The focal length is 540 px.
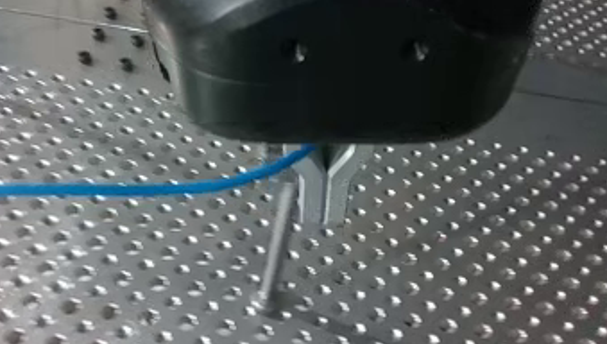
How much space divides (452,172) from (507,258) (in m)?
0.075

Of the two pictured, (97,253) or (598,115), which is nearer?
(97,253)

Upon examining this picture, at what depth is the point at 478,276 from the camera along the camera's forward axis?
31.5 cm

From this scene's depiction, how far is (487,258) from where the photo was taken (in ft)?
1.085

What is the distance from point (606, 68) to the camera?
0.492m

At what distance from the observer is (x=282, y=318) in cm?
28.6

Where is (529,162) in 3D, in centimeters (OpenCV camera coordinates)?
(16.1, -0.7, 39.7)

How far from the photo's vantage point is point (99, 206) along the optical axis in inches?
12.27

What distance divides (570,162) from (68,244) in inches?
13.45

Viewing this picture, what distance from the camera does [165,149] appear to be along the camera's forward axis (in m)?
0.359

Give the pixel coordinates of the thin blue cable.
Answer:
(119,192)

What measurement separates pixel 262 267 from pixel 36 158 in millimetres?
159

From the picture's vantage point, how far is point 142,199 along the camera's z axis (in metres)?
0.319

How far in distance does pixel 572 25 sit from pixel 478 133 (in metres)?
0.205

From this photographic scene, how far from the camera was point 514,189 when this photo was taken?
0.373 metres

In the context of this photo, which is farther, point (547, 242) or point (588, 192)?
point (588, 192)

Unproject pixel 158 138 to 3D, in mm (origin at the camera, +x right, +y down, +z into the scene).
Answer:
(-97, -22, 361)

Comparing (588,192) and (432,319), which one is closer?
(432,319)
